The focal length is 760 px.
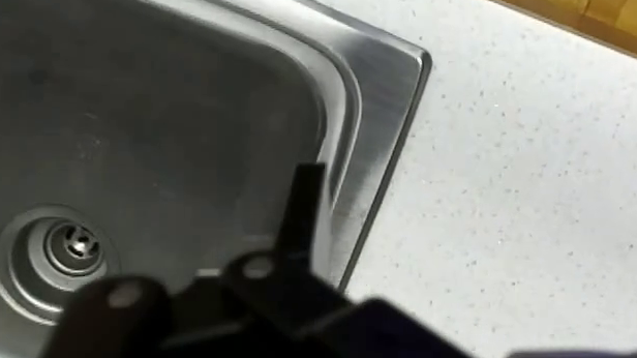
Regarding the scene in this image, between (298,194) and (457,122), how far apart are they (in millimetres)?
360

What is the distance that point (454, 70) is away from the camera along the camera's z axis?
47.5 cm

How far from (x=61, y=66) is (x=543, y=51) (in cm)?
37.9

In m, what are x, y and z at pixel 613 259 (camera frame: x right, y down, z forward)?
(0.202, 0.055, 0.508)

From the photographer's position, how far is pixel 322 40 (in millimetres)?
469

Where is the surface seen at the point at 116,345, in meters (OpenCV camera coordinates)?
(-0.026, 0.021, 0.102)

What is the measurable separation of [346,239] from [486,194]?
0.098 metres

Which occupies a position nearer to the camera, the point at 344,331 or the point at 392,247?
the point at 344,331

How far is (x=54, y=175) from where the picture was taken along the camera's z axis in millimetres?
654

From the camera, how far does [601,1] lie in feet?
4.074

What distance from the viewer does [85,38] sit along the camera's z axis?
0.609m

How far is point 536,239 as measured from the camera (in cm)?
51.1

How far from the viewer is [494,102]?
0.480 meters

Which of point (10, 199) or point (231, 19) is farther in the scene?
point (10, 199)

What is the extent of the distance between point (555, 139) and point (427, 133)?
0.276 feet

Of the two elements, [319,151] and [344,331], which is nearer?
[344,331]

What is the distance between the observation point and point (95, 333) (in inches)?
4.14
